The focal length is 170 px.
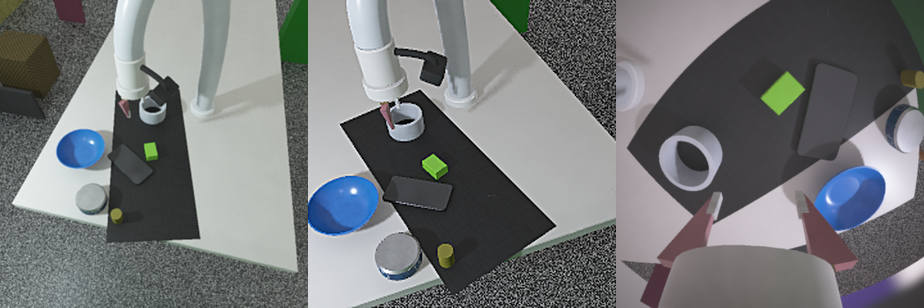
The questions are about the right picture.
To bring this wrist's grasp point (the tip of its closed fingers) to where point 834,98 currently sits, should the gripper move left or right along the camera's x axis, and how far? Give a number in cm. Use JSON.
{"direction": "right", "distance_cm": 10.5}

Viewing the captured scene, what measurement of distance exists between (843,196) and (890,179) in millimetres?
118

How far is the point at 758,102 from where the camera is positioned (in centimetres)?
24.2

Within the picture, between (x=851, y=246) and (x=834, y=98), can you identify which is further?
(x=851, y=246)

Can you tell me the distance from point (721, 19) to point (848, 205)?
40.0 centimetres

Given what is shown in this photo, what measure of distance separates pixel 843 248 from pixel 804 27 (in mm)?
259

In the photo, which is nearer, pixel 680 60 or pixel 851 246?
pixel 680 60

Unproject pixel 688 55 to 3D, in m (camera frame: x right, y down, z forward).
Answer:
(-0.120, -0.147, 0.208)

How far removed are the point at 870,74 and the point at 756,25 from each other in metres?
0.189

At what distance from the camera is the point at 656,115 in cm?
24.3

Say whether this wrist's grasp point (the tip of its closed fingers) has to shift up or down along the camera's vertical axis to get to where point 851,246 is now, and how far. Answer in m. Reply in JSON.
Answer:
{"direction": "down", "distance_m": 1.172}

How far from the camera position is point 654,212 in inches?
13.27

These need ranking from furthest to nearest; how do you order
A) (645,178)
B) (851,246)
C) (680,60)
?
(851,246) → (645,178) → (680,60)

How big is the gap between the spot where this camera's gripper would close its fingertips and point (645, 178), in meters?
0.297

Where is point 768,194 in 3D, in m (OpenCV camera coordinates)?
(-0.003, 0.074, 0.311)

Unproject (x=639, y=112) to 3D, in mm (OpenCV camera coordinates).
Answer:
(-231, -74, 240)

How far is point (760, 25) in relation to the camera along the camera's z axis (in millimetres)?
195

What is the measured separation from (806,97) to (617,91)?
0.932 ft

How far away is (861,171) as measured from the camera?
0.282m

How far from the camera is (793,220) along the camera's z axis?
340mm

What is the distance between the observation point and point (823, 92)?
0.750 feet

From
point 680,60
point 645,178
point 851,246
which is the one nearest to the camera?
point 680,60

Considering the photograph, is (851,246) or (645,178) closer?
(645,178)

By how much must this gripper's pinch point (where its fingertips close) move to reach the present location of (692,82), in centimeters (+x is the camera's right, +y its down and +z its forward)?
(-10.5, -14.3, 8.3)

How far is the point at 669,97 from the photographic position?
0.762 ft

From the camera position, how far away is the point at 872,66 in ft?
0.710

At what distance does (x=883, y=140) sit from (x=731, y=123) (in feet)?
0.876
